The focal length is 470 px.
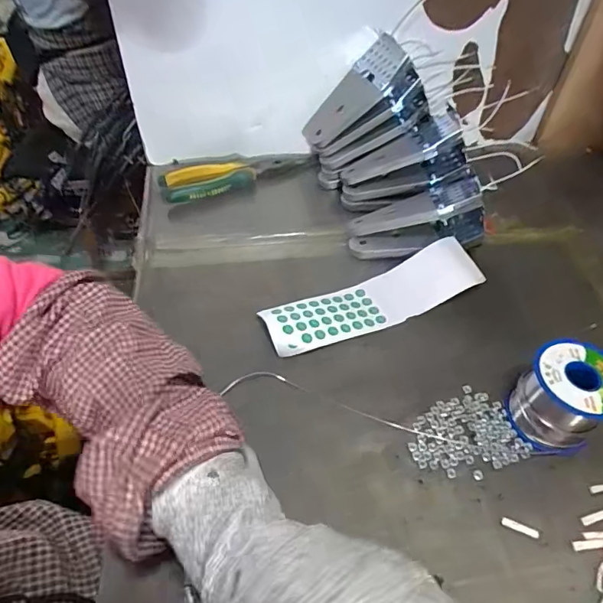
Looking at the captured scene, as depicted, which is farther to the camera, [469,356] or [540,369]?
[469,356]

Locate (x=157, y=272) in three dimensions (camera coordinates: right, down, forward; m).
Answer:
(-0.148, -0.030, 0.482)

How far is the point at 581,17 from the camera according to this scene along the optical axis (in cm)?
55.4

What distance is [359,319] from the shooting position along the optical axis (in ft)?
1.44

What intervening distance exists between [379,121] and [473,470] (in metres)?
0.39

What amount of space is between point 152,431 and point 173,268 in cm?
26.0

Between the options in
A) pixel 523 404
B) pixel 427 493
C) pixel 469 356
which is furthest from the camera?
pixel 469 356

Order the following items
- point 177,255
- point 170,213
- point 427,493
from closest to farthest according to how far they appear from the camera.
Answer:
point 427,493 → point 177,255 → point 170,213

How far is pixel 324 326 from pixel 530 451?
0.634 feet

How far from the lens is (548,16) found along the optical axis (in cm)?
55.0

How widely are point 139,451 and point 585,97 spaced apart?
0.70m

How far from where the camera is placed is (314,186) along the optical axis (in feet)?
1.93

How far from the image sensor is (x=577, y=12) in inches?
21.71

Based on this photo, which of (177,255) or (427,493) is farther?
(177,255)

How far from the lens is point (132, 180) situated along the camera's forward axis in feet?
2.07

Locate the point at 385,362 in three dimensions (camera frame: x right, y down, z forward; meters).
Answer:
(0.074, 0.054, 0.415)

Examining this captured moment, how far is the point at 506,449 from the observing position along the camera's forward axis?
36.4 cm

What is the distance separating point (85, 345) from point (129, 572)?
148mm

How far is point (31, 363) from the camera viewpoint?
291mm

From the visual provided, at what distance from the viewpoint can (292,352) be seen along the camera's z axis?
0.41 m

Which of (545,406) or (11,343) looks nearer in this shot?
(11,343)

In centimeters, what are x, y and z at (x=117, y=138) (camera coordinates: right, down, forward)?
(-23.7, -21.0, 60.5)

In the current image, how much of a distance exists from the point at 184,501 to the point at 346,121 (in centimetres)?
44.7
